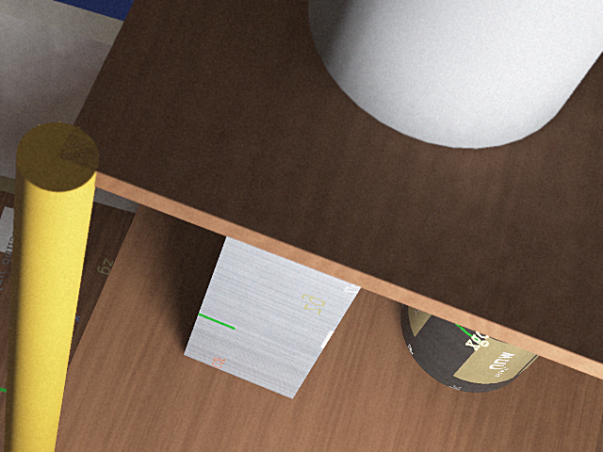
Please tell me the depth of pixel [545, 217] as seen from the camera. I need it in centimeters.

36.5 cm from the camera.

For my depth test, please say which of pixel [504, 223] and pixel [8, 245] is the farther object.

Pixel [8, 245] is further.

Let me know the depth of pixel [122, 208]. I need it in centimeters.

Roughly 95.4 cm.

i need the depth for pixel [173, 106]
I need it in centimeters.

It's roughly 35.5 cm from the lens.

Can you tell if pixel [455, 156] is more than 70 cm away from the camera? (yes/no)

No

Find the distance between pixel [455, 156] and pixel [530, 380]. I need it in centimeters.

Roughly 30.4 cm in a straight line.

